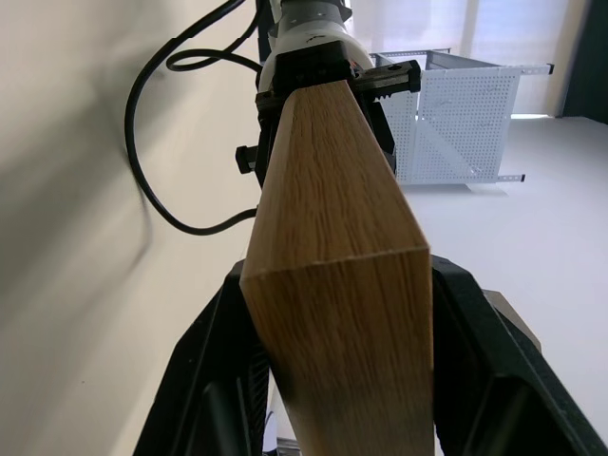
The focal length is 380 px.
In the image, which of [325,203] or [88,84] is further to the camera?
[88,84]

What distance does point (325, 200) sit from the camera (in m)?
0.071

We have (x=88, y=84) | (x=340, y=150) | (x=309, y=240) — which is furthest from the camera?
(x=88, y=84)

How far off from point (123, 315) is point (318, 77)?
18.8 centimetres

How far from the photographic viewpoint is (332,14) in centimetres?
24.0

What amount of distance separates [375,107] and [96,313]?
0.191m

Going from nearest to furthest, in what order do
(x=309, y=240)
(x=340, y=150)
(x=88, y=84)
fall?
(x=309, y=240), (x=340, y=150), (x=88, y=84)

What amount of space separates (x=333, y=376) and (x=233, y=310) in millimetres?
22

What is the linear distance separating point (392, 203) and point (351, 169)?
0.017 metres

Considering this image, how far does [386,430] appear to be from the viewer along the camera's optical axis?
0.072 m

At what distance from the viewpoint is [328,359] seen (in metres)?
0.064

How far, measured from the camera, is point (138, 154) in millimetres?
260

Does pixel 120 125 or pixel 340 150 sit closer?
pixel 340 150

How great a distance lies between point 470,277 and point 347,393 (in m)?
0.033

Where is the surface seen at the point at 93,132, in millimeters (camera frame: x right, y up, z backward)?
(-119, 55, -215)

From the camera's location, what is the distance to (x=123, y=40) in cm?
24.0

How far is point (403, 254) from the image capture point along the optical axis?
5.7 centimetres

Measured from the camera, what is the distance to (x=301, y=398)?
0.229ft

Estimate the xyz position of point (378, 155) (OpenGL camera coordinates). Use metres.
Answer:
(0.018, 0.016, -0.084)

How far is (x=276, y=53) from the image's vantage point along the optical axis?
20.3cm

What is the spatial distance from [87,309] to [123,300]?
0.034 m

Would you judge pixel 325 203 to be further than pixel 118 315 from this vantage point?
No

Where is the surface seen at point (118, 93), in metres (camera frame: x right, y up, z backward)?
(-0.115, 0.085, -0.236)
